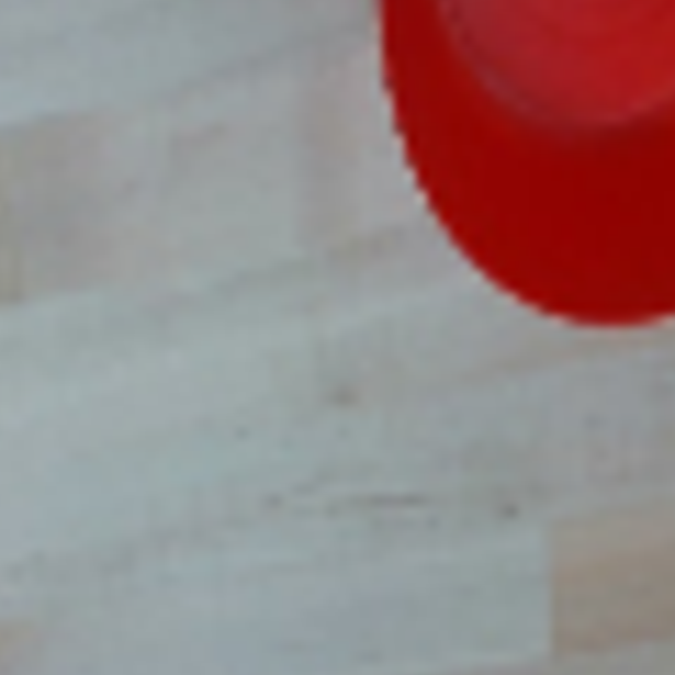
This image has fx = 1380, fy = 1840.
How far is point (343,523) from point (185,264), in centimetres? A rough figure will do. 7 centimetres
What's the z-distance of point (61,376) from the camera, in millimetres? 360 millimetres
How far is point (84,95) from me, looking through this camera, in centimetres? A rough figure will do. 34 centimetres
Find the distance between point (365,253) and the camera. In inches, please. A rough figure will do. 14 inches
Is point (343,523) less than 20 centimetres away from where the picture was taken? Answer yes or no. no
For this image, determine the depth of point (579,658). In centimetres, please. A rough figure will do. 41 centimetres
